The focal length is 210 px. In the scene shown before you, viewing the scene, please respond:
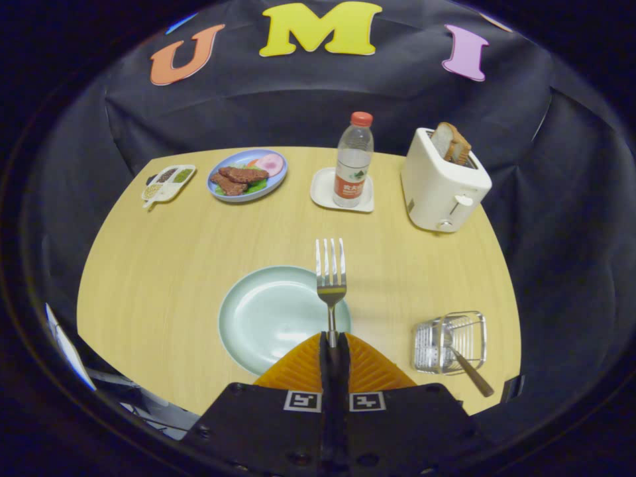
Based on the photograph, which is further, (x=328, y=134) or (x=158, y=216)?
(x=328, y=134)

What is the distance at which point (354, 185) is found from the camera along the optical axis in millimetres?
381

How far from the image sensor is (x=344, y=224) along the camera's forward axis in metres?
0.419

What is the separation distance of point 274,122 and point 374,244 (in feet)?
1.820

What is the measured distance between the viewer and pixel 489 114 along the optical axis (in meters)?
0.414

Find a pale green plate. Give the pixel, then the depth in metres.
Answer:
(263, 318), 0.302 metres

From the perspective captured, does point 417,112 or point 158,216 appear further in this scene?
point 417,112

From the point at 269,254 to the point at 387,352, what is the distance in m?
0.275

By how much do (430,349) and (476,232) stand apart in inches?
13.47

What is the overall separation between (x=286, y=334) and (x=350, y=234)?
0.780 ft

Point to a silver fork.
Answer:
(332, 289)

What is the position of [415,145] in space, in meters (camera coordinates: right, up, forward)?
(0.206, 0.234, 0.385)

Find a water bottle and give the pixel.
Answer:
[353,162]

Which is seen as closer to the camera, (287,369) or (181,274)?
(287,369)

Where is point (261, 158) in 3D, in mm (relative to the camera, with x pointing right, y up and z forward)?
(-154, 242, 517)

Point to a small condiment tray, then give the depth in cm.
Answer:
[168, 181], 47.7 cm

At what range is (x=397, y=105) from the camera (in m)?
0.501

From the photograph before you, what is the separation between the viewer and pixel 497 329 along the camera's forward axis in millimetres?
263

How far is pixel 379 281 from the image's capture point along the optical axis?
0.345 meters

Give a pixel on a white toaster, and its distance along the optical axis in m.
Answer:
(442, 181), 0.294 m

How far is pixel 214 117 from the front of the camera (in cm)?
55.4

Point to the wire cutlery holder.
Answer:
[448, 341]

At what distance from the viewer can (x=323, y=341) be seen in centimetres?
11.8
